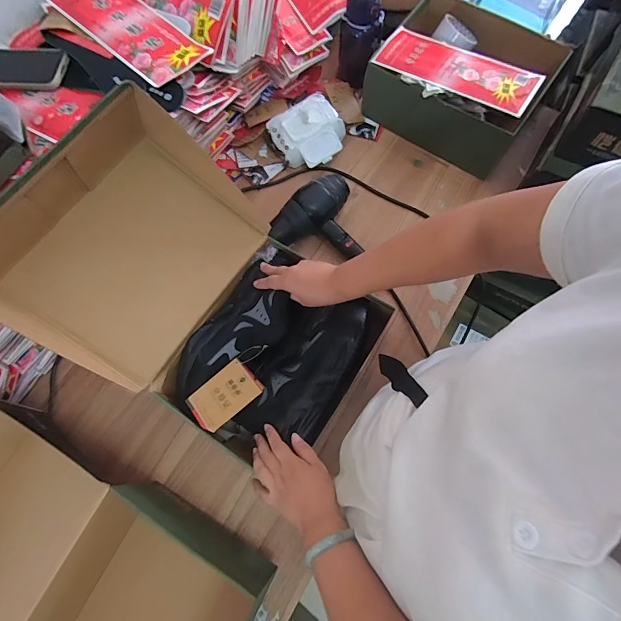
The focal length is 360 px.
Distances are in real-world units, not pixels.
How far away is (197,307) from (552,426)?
1.733 feet

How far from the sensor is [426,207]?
0.756 meters

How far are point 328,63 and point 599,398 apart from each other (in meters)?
0.910

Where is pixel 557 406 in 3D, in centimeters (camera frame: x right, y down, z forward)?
(13.6, 5.3, 19.8)

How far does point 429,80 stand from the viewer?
0.681 metres

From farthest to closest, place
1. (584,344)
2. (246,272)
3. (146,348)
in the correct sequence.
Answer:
1. (246,272)
2. (146,348)
3. (584,344)

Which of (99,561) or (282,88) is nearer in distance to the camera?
(99,561)

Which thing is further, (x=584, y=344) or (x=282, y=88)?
(x=282, y=88)

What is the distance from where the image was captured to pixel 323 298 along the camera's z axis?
1.710 ft

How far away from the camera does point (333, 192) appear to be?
27.15 inches

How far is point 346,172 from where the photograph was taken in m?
0.791

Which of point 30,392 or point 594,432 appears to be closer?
point 594,432

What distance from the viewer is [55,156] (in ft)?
1.472

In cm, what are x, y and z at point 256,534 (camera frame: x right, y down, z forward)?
(-8.9, 36.8, 59.1)

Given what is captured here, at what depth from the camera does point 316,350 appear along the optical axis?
22.41 inches

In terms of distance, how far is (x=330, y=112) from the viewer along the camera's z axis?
2.518ft

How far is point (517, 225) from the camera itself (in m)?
0.357

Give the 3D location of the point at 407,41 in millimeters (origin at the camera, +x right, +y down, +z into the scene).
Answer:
(195, -544, 726)

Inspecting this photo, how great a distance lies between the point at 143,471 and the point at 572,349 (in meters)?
0.657

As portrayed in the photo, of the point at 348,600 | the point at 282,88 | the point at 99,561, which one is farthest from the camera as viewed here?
the point at 282,88

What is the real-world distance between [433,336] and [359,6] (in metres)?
0.658

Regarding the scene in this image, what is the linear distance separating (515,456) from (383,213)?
63.3cm

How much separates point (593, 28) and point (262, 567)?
1.678 meters
